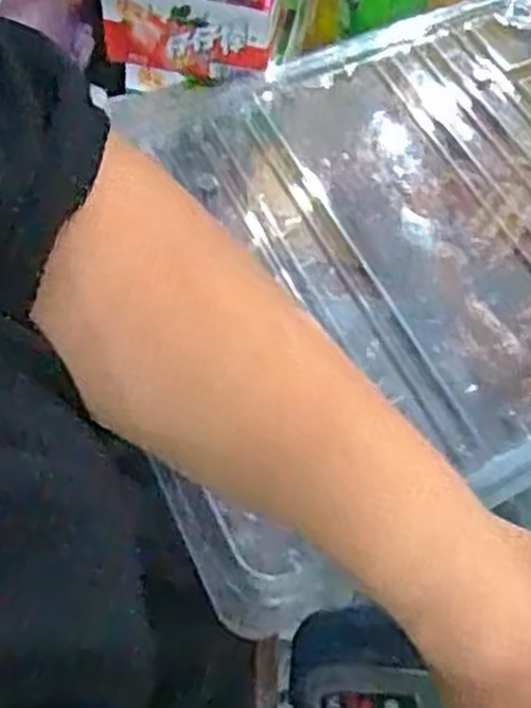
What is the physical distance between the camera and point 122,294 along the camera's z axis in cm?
32.2

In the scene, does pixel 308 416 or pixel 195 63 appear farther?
pixel 195 63

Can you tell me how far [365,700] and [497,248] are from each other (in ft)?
0.929

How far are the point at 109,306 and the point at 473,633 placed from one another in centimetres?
17.5

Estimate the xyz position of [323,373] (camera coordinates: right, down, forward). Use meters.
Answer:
(0.022, 0.006, 0.334)

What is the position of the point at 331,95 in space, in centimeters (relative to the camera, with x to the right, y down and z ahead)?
(4.6, -18.1, 57.6)

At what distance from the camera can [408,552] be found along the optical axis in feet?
1.074

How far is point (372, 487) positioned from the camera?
331 millimetres

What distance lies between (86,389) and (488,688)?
179 mm

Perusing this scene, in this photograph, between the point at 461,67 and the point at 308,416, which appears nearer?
the point at 308,416

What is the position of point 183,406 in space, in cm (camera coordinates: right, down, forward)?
(-3.1, 1.8, 33.7)

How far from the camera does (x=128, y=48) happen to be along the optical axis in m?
0.597

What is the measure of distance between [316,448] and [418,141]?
0.314 meters

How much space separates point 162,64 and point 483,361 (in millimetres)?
314

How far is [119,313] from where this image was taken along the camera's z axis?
32.5 cm

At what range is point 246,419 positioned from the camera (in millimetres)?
333

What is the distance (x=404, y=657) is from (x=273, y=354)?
0.237m

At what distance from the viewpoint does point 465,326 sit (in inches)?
22.60

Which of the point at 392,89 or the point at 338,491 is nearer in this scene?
the point at 338,491

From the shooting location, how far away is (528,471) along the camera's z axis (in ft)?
1.569

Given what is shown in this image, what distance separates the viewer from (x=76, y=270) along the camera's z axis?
1.046ft
